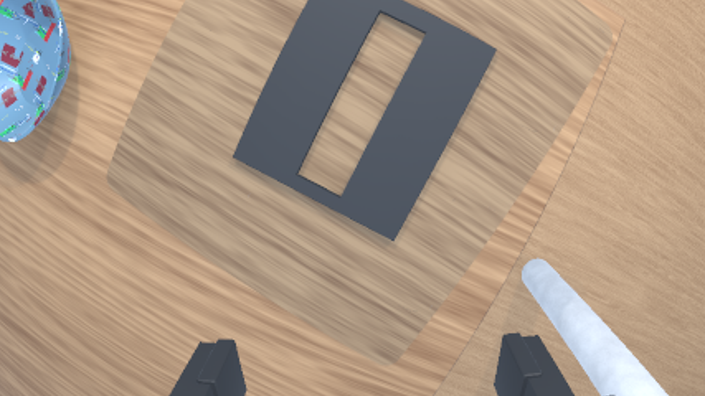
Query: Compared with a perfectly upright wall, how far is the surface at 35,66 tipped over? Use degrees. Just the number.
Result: 90
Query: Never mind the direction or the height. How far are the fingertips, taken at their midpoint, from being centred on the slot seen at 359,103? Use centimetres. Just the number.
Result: 10
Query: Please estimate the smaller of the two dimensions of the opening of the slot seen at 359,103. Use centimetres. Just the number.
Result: 4
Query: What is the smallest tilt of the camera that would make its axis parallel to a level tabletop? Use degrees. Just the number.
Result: 78
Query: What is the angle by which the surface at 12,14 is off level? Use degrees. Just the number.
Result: 54
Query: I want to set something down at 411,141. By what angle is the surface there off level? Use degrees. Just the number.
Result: 0
